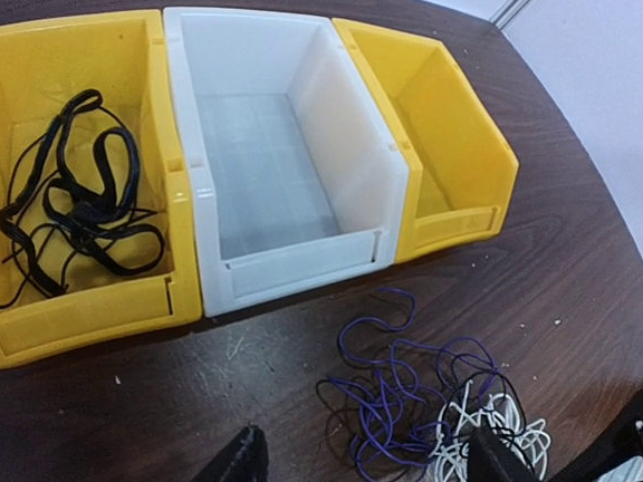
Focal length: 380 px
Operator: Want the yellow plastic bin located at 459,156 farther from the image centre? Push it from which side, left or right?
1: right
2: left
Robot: 2
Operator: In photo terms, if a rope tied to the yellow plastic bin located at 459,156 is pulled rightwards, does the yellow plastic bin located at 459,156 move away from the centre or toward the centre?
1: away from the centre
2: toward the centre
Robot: 1
